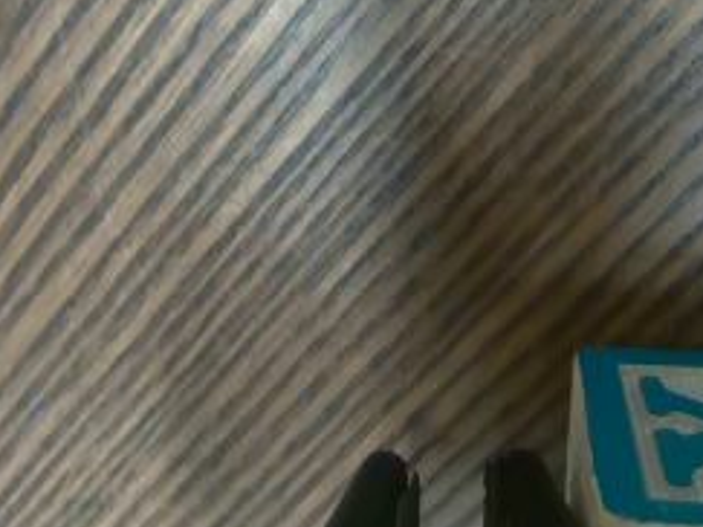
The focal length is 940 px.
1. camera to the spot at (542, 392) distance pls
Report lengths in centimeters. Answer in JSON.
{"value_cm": 10.6}
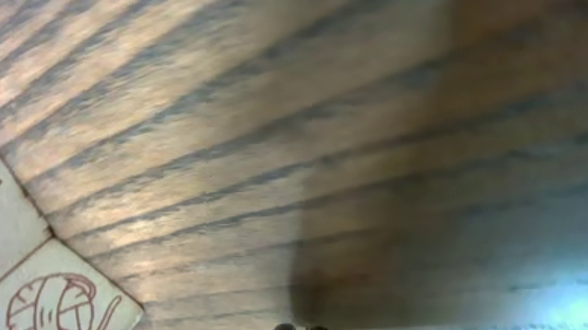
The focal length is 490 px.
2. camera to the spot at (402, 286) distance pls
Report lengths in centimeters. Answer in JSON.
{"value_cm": 8.5}
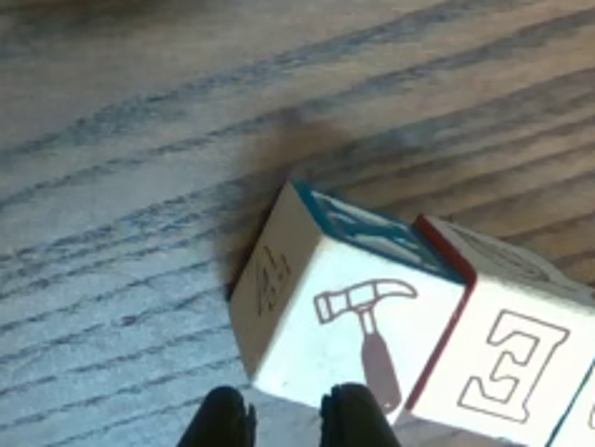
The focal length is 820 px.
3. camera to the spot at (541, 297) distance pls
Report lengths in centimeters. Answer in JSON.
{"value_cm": 14.9}
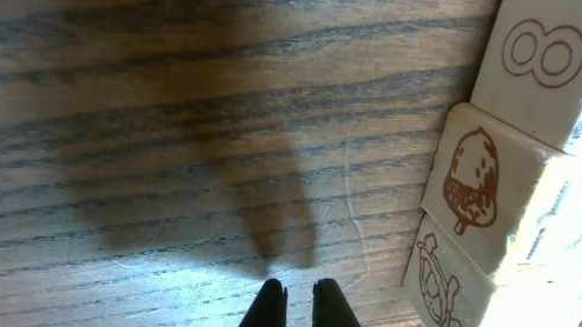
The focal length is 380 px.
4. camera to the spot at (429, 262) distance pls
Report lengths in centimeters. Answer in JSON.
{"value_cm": 10.1}
